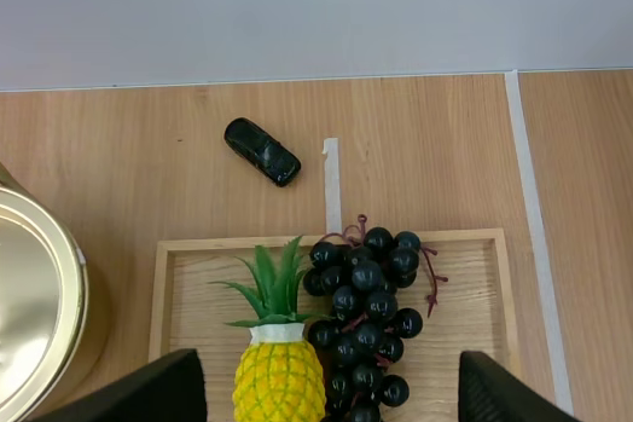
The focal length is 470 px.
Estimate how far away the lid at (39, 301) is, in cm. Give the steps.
Physical size: about 12.3 cm
Edge pixels: (39, 206), (39, 402)
Apparent size = 402 - 206 = 196 px
Depth = focal length * physical size / apparent size = 470 * 12.3 / 196 = 29.5 cm
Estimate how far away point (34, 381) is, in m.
0.277
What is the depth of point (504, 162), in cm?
40.3
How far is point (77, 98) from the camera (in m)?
0.410
